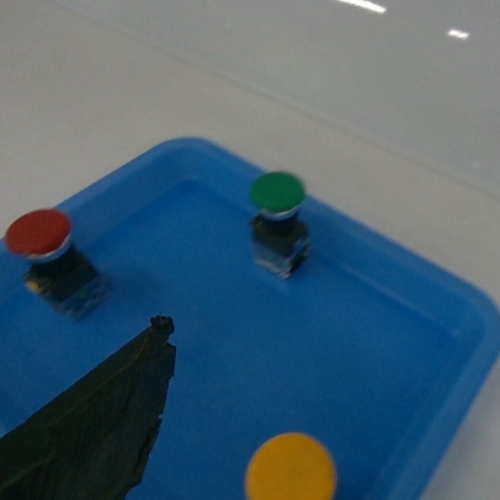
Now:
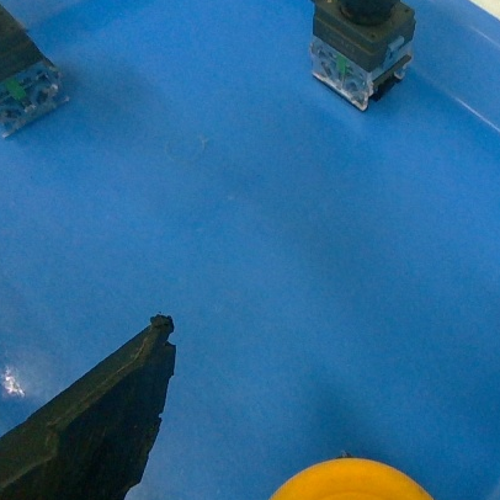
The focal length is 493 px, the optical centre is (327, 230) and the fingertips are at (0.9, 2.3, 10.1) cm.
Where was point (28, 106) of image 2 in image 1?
[88, 301]
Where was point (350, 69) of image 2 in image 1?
[275, 257]
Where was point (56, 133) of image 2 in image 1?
[104, 315]
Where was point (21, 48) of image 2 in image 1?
[89, 271]
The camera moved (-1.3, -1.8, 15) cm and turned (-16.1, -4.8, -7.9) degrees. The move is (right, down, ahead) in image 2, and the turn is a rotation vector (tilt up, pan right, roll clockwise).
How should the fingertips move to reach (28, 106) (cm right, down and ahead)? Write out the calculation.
Match in image 1: (88, 301)
Lens distortion: small
Without the rotation = (88, 301) rotated by (16.1, 4.8, 7.9) degrees = (138, 132)
Parallax in x = 138 − 28 = 110 px
Pixels from centre = 138 − 327 = -189 px
Depth = (focal length × move right − pixels from centre × move ahead) / parallax = (493 × (-1.3) − (-189) × 15) / 110 = (-640.9 − (-2835)) / 110 = 2194.1 / 110 = 19.9 cm
Right of the camera = (x − centre x) × depth / focal length = (28 − 327) × 19.9 / 493 = -12.1 cm
Down from the camera = (y − centre y) × depth / focal length = (106 − 230) × 19.9 / 493 = -5.0 cm
Offset = (right, down, depth) − fingertips = (-12.1, -5.0, 19.9) − (0.9, 2.3, 10.1) = (-13.0, -7.3, 9.8) cm
Between the fingers? no
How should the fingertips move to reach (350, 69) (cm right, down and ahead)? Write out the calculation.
Match in image 1: (275, 257)
Lens distortion: small
Without the rotation = (275, 257) rotated by (16.1, 4.8, 7.9) degrees = (322, 112)
Parallax in y = 112 − 69 = 43 px
Pixels from centre = 112 − 230 = -118 px
Depth = (focal length × move down − pixels from centre × move ahead) / parallax = (493 × (-1.8) − (-118) × 15) / 43 = (-887.4 − (-1770)) / 43 = 882.6 / 43 = 20.5 cm
Right of the camera = (x − centre x) × depth / focal length = (350 − 327) × 20.5 / 493 = 1.0 cm
Down from the camera = (y − centre y) × depth / focal length = (69 − 230) × 20.5 / 493 = -6.7 cm
Offset = (right, down, depth) − fingertips = (1.0, -6.7, 20.5) − (0.9, 2.3, 10.1) = (0.1, -9.0, 10.4) cm
Between the fingers? no
